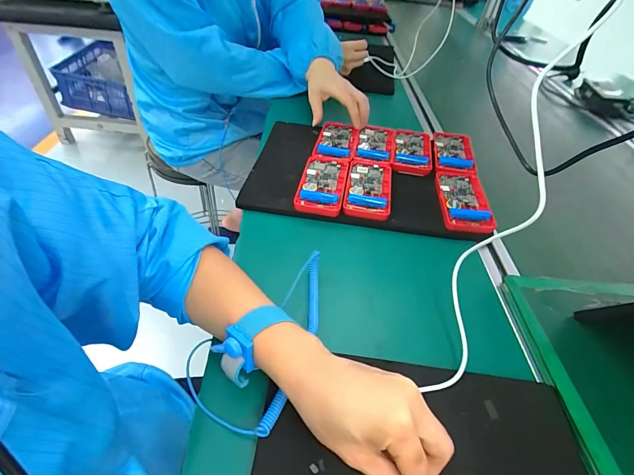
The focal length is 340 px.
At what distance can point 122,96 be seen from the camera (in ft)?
5.591

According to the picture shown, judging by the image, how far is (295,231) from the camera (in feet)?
1.514

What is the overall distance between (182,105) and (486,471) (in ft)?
2.688

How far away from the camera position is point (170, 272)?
0.287m

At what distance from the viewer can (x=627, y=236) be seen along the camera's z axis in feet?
3.159

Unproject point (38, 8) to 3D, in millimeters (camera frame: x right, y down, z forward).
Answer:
(-1063, -873, 1305)

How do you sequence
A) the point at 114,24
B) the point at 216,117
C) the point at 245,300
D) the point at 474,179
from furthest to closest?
the point at 114,24, the point at 216,117, the point at 474,179, the point at 245,300

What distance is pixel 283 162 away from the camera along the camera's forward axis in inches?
21.00

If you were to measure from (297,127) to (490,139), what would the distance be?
1453mm

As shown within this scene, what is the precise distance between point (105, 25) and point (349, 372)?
5.126 feet

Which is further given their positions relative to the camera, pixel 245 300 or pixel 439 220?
pixel 439 220

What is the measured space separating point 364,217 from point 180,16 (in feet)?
1.681

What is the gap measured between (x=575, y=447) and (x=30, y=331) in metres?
0.386

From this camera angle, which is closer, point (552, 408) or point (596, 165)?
point (552, 408)

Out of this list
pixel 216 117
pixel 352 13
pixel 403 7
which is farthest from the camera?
pixel 403 7

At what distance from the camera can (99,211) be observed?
0.240 meters

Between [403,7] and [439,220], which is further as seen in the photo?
[403,7]

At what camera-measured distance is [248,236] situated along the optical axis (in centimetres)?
46.3

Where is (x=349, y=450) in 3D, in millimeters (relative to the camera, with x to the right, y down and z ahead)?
(21, 137, 219)

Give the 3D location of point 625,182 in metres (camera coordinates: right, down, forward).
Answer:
(0.779, -0.138, 0.863)

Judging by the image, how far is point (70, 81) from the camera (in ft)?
5.538

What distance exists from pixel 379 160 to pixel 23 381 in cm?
48.0

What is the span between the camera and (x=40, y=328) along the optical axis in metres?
0.168
